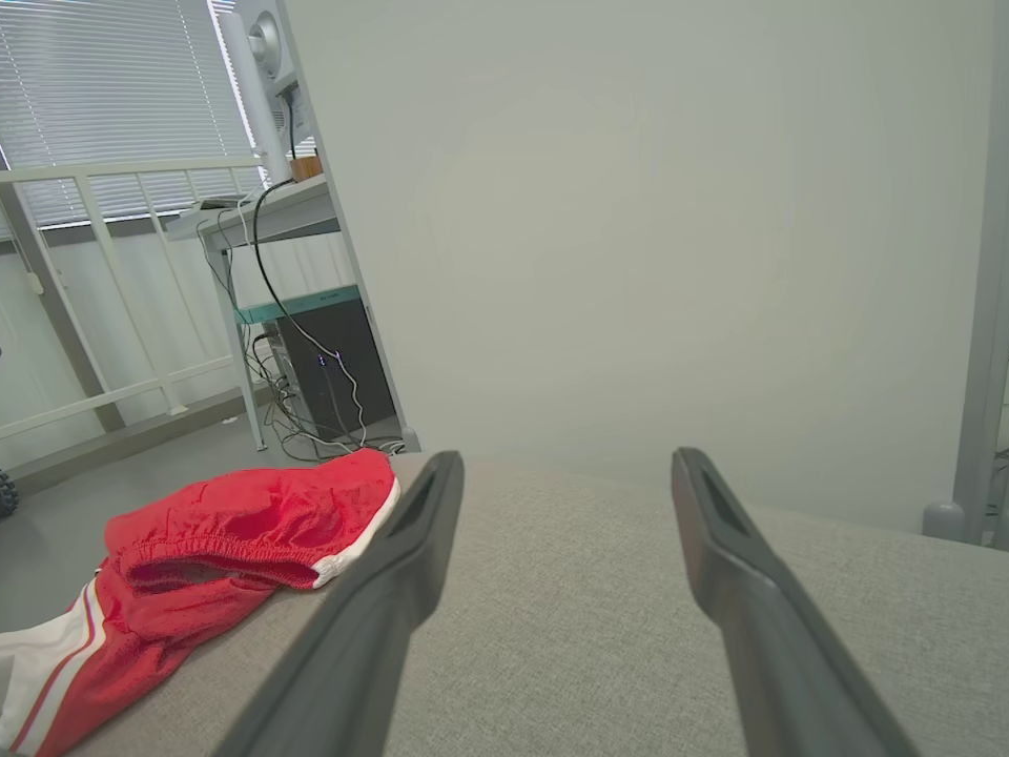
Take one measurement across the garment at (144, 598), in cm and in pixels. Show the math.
Real size ≈ 32.8 cm
Opposite edges: (9, 686), (374, 451)
Size in pixels = √((374 − 9)² + (686 − 451)²) = 434 px
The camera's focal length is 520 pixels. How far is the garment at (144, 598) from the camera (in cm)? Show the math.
Depth = focal length × real size / size in pixels = 520 × 32.8 / 434 = 39.3 cm
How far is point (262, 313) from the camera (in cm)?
149.6
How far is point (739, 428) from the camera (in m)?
0.666
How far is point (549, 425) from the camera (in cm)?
85.4
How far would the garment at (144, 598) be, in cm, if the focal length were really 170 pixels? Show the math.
Depth = focal length × real size / size in pixels = 170 × 32.8 / 434 = 12.8 cm
